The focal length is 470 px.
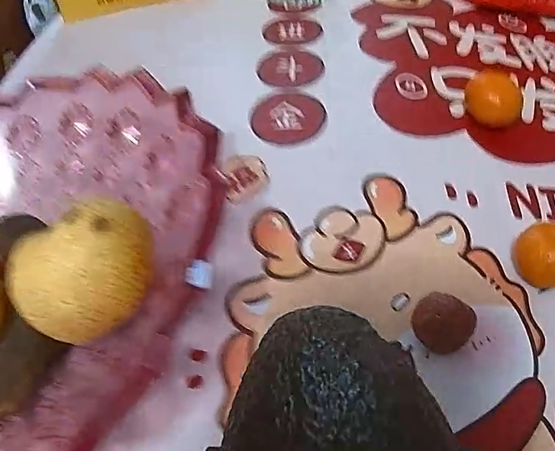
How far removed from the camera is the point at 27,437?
0.176 meters

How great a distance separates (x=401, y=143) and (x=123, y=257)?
8.20 inches

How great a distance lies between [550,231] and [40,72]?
468 millimetres

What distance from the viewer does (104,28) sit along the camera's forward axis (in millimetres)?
464

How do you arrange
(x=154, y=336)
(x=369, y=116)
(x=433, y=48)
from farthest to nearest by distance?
(x=433, y=48) > (x=369, y=116) > (x=154, y=336)

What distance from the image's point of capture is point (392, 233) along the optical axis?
27.1 cm

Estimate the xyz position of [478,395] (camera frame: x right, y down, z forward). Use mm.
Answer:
(100, 82, 208)

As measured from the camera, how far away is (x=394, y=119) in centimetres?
33.4

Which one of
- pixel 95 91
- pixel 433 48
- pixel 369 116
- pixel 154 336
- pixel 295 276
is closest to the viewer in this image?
pixel 154 336

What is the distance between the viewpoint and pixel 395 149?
1.029ft

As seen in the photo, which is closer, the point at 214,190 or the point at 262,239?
the point at 214,190

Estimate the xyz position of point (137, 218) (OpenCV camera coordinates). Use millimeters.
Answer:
(-62, -5, 202)

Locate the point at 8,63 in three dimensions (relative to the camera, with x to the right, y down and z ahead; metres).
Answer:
(-0.901, -0.596, 1.336)

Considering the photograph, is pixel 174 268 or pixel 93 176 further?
pixel 93 176

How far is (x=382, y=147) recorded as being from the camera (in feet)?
1.033

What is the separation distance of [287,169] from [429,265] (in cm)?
11.1

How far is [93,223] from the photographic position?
18.4 centimetres

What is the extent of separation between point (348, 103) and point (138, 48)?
0.715ft

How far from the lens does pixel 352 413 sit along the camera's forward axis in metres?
0.083

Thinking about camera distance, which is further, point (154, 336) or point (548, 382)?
point (548, 382)

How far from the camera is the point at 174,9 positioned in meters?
0.471

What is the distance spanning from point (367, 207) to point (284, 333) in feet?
0.623

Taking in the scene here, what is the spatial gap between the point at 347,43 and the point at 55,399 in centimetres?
36.1
